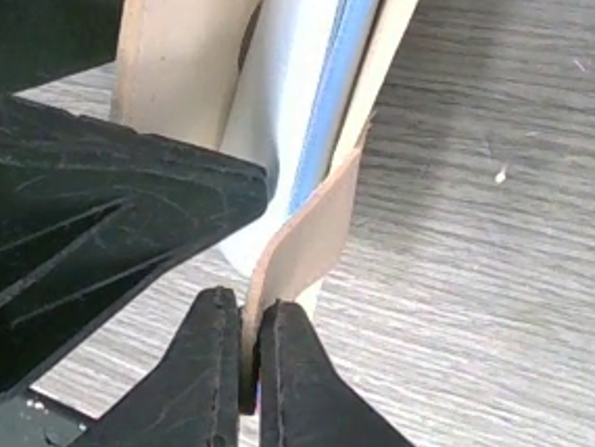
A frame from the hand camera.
How far does the camera sit from the spot at x=426, y=209?
Answer: 23.9 cm
How far does the camera sit from the spot at x=345, y=326?
Answer: 26.4 cm
How far does the camera sit from the spot at x=280, y=341?
Answer: 11.9 cm
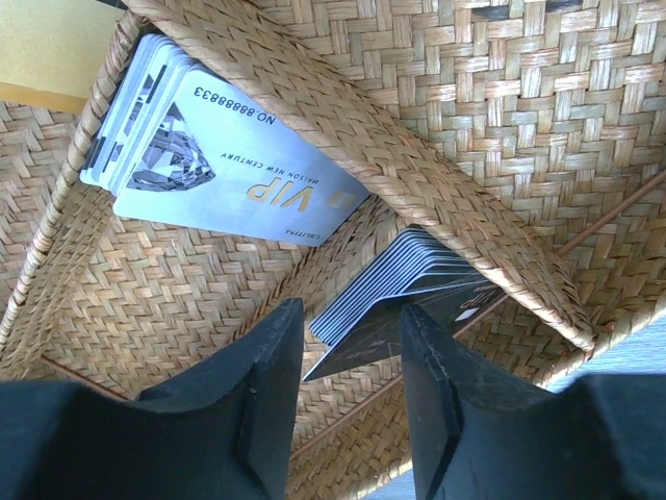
How far does the camera sit from the spot at x=291, y=301?
Answer: 14.2 cm
How far does the camera sit from the spot at x=368, y=303?
Answer: 15.0 cm
How far does the camera sit from the spot at x=251, y=265?
Answer: 22.1 cm
